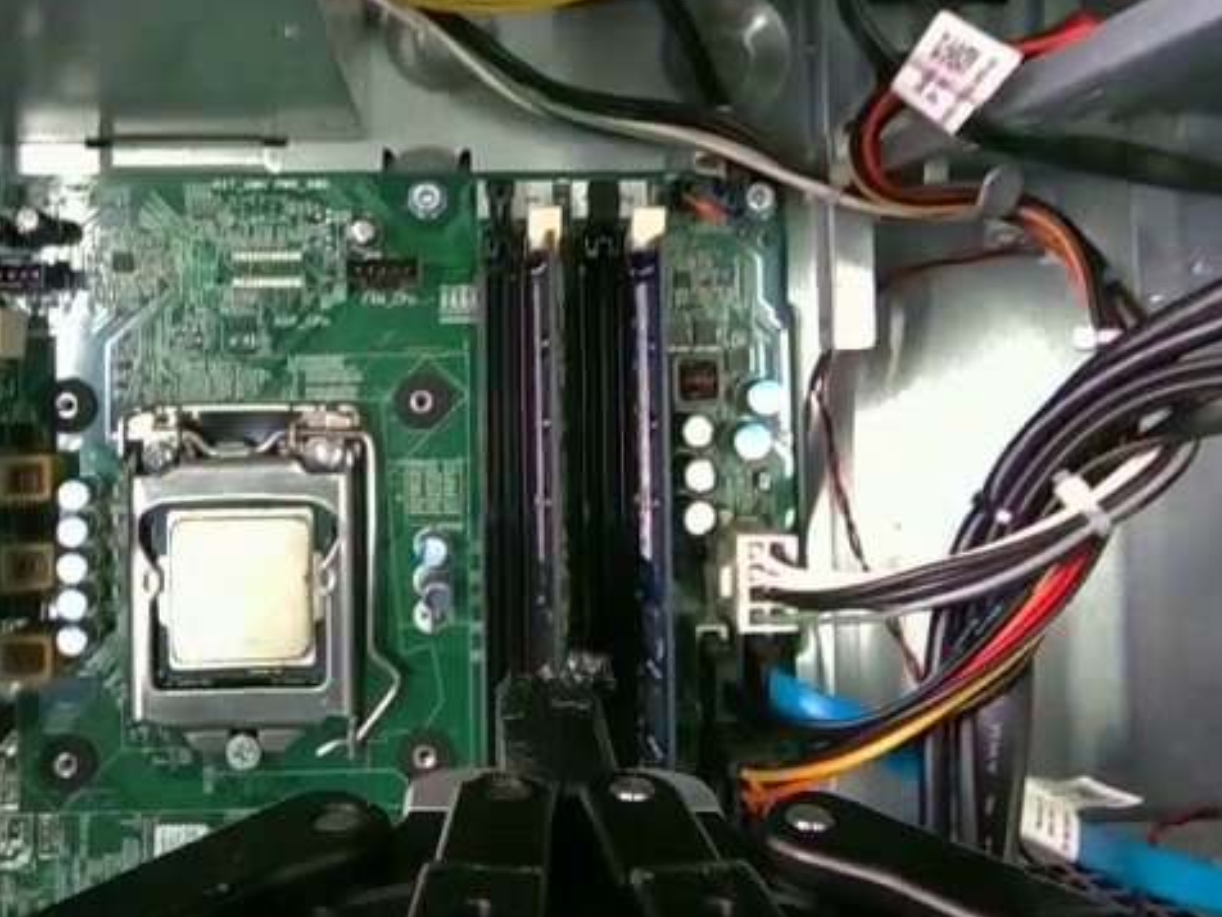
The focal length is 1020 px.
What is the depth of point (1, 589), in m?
0.21
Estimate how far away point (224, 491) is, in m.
0.21
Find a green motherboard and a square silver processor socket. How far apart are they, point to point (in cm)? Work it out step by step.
Green motherboard: pixel (14, 437), depth ≈ 21.5 cm
Square silver processor socket: pixel (242, 566), depth ≈ 21.1 cm
Gap in the image plane ≈ 5.6 cm
Depth gap = 21.5 − 21.1 = 0.4 cm
Straight-line distance = √(gap in the image plane² + depth gap²) = √(5.6² + 0.4²) = 5.6 cm
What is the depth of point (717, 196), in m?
0.22
